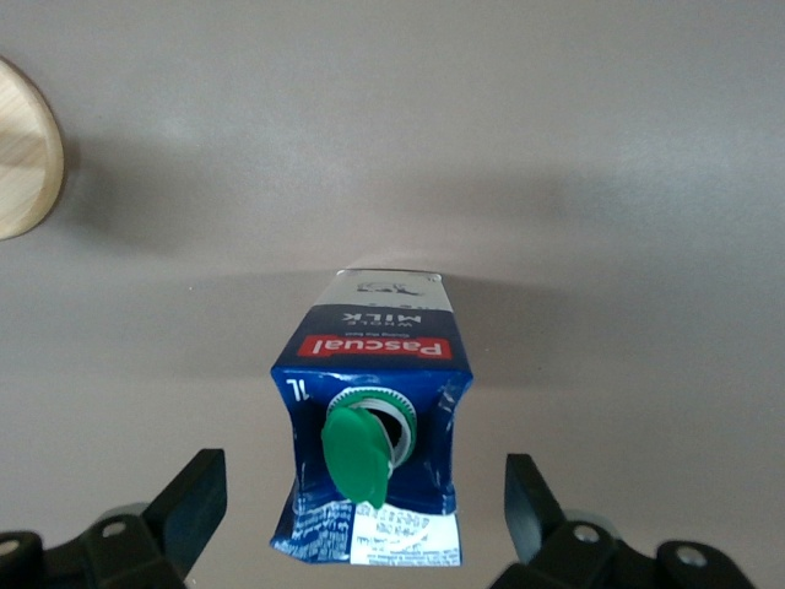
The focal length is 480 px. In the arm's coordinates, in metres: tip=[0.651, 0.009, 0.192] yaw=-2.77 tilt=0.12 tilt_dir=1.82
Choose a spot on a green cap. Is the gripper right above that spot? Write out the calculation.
Green cap: at (358, 453)
Where the gripper would land: (366, 479)
Gap right in the picture: about -0.002 m
Gap up in the picture: about 0.018 m
Picture right, in the arm's axes = (cos(yaw), sin(yaw)) = (cos(-2.77), sin(-2.77)) = (-0.932, -0.363)
Picture up, in the arm's axes = (-sin(yaw), cos(yaw)) = (0.363, -0.932)
Move = gap right * picture right + gap up * picture up = -0.002 * (-0.932, -0.363) + 0.018 * (0.363, -0.932) = (0.008, -0.016) m
New position = tip + move = (0.651, 0.009) + (0.008, -0.016) = (0.659, -0.007) m
Distance to move = sqrt(0.008^2 + (-0.016)^2) = 0.018 m
Lined up (within 0.02 m)? 0.018 < 0.02, so yes
